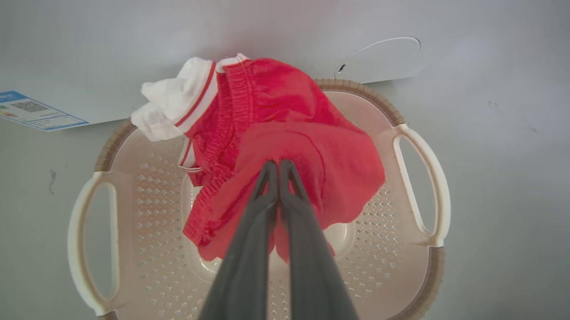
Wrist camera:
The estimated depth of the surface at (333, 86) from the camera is 22 centimeters.
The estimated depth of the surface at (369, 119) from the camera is 24 centimeters.
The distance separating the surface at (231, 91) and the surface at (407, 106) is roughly 34 centimeters.
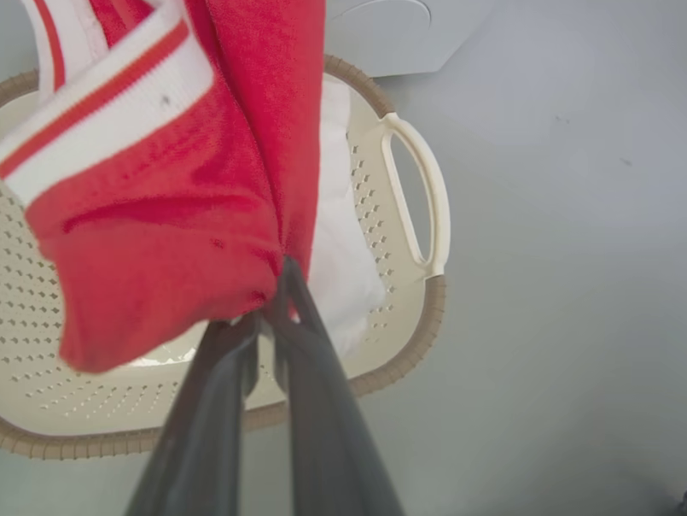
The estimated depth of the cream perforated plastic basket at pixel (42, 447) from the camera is 20 centimeters.
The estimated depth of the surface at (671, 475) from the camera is 47 centimeters.
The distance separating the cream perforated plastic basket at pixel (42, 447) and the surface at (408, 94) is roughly 48 centimeters.
